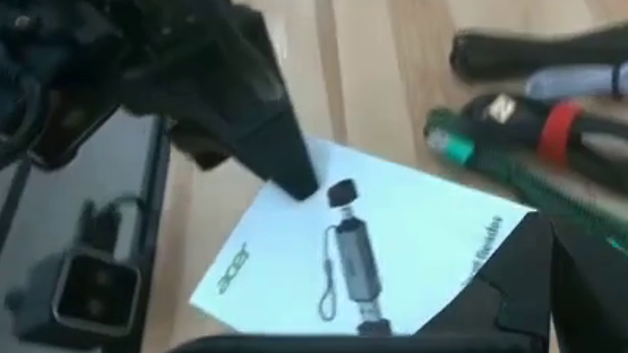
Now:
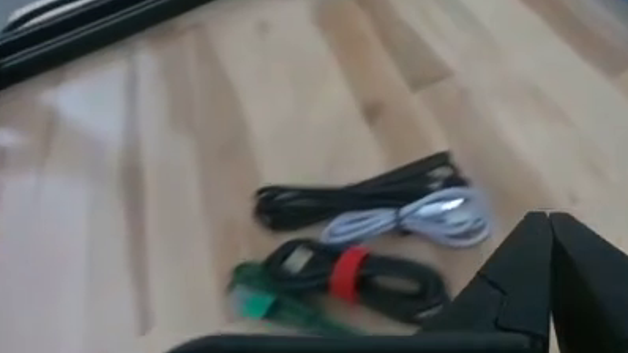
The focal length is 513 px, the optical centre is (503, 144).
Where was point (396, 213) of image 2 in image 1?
[613, 73]
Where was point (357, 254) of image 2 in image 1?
[568, 112]
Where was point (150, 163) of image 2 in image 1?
[342, 3]
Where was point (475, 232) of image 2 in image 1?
out of view
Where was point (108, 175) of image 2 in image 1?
[303, 12]
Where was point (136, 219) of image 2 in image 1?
[331, 56]
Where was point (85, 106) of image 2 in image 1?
out of view
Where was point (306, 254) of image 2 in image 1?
[509, 107]
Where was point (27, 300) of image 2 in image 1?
hidden
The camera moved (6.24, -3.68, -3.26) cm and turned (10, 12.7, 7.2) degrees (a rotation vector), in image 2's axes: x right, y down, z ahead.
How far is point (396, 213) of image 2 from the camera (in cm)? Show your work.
Same point in image 1: (613, 73)
Lens distortion: small
With the camera's turn undone = (613, 73) rotated by (-10, -12.7, -7.2) degrees = (493, 158)
Shift in x = 493 - 396 = 97 px
Pixels from centre = 493 - 503 = -10 px
Depth = (focal length * move right - pixels from centre * move ahead) / shift = (513 * 6.24 - (-10) * (-3.26)) / 97 = (3201.12 - 32.6) / 97 = 3168.52 / 97 = 32.7 cm
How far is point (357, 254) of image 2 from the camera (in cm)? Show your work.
Same point in image 1: (568, 112)
Lens distortion: small
With the camera's turn undone = (568, 112) rotated by (-10, -12.7, -7.2) degrees = (455, 201)
Shift in x = 455 - 357 = 98 px
Pixels from centre = 455 - 503 = -48 px
Depth = (focal length * move right - pixels from centre * move ahead) / shift = (513 * 6.24 - (-48) * (-3.26)) / 98 = (3201.12 - 156.48) / 98 = 3044.64 / 98 = 31.1 cm
